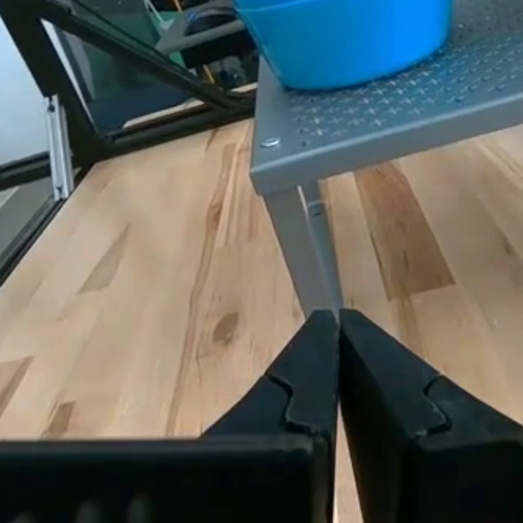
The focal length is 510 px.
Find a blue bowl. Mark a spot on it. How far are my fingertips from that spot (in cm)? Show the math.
Where the fingertips would meet: at (338, 331), depth ≈ 10.9 cm
Blue bowl: at (340, 38), depth ≈ 23.2 cm
Forward = object depth − fingertip depth = 23.2 − 10.9 = 12.3 cm
Right of the fingertips ≈ 1.3 cm
Down from the fingertips ≈ -11.3 cm
Distance = √(forward² + right² + down²) = √(12.3² + 1.3² + (-11.3)²) = 16.8 cm
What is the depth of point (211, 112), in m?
0.747
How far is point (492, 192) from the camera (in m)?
0.395
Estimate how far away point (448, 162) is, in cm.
45.6
